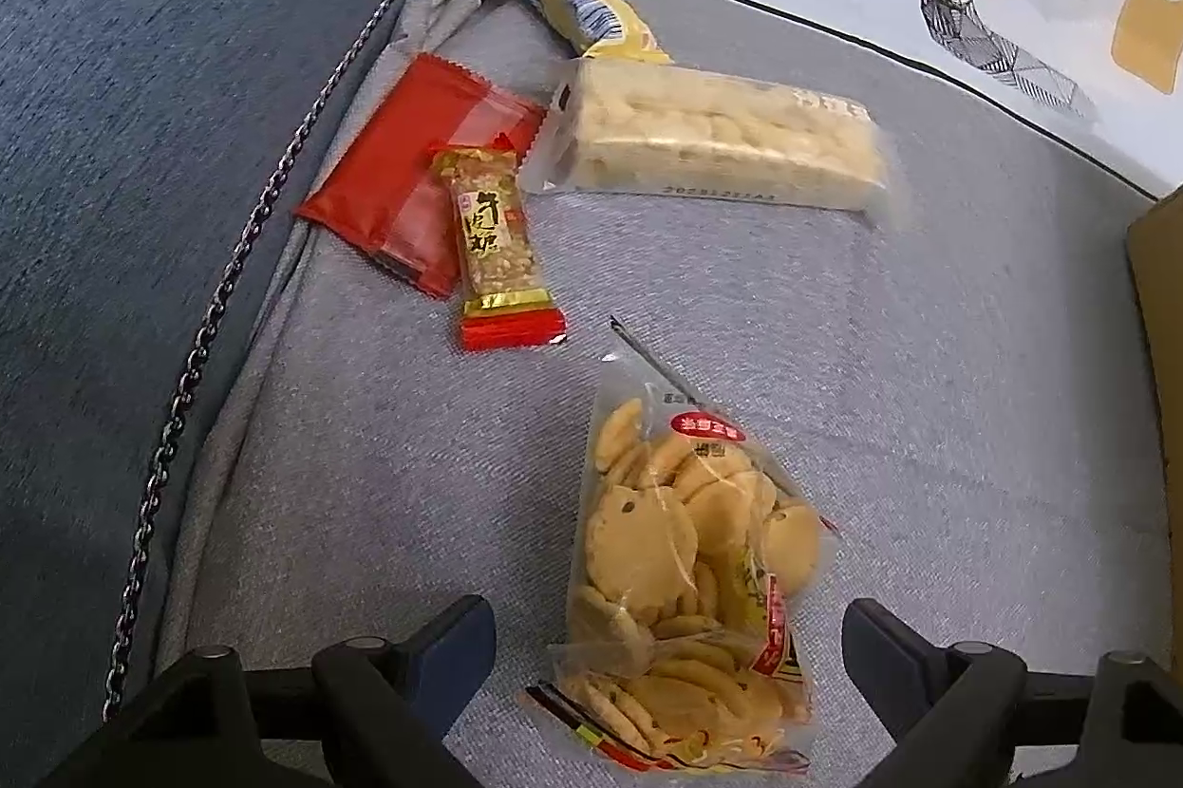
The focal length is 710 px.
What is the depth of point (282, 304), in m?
0.174
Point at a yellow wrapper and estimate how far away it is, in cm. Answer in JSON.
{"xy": [578, 9], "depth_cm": 22.4}
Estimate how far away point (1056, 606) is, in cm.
20.7
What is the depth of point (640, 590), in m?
0.143
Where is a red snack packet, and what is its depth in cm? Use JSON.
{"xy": [384, 201], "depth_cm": 19.3}
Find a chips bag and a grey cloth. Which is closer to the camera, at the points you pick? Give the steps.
Chips bag: pixel (679, 668), depth ≈ 14.1 cm
Grey cloth: pixel (948, 377), depth ≈ 22.7 cm
Comparison: 14.1 < 22.7
Closer: chips bag
